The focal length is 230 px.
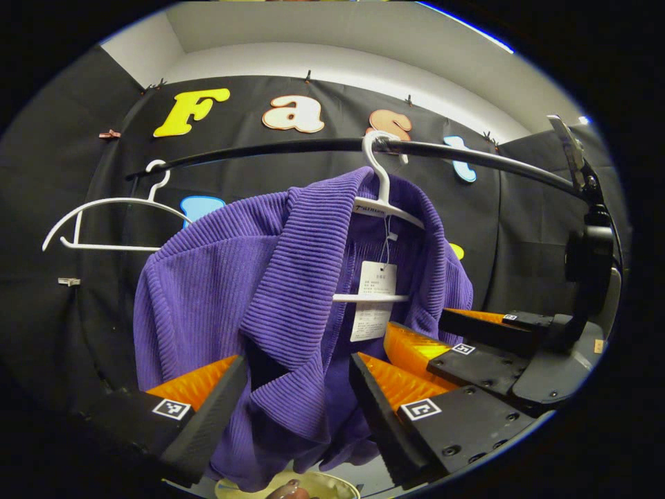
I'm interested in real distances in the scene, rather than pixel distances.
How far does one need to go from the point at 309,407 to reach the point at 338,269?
12.4 cm

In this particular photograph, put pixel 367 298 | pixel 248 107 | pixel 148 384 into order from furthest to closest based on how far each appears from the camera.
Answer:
pixel 248 107, pixel 367 298, pixel 148 384

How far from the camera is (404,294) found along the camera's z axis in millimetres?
229

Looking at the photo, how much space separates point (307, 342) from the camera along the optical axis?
0.135m

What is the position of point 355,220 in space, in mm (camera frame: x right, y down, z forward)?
(22, -31, 203)

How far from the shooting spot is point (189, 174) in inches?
23.96

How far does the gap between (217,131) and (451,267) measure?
0.860 metres

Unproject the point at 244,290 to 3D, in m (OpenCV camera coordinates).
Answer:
(-0.060, 0.032, 0.141)

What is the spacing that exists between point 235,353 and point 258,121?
85.9 cm

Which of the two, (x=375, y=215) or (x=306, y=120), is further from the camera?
(x=306, y=120)

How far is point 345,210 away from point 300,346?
11.2 cm

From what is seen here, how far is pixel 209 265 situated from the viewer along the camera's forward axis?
0.140m

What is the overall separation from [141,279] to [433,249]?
0.250 metres

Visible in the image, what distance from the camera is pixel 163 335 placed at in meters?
0.108

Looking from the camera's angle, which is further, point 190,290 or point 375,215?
point 375,215

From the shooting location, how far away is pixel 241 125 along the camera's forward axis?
657 mm

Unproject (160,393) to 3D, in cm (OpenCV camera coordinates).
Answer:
(-7.9, 8.1, 6.0)

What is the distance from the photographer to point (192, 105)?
1.979 feet

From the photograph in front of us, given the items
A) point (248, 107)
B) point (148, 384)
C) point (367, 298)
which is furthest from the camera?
point (248, 107)

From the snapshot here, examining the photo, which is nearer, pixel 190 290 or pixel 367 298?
pixel 190 290

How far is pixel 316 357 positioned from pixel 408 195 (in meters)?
0.187

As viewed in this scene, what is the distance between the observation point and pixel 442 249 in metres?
0.195

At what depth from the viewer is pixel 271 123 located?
685 millimetres
